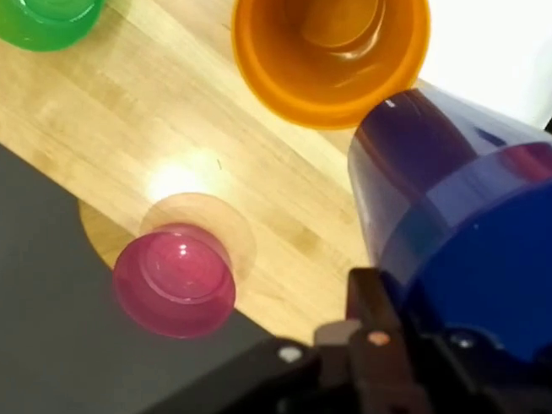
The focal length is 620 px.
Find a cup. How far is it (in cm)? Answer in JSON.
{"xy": [330, 21], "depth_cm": 38.5}
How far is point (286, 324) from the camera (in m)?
0.657
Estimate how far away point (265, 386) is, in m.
0.108
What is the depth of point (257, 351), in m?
0.119
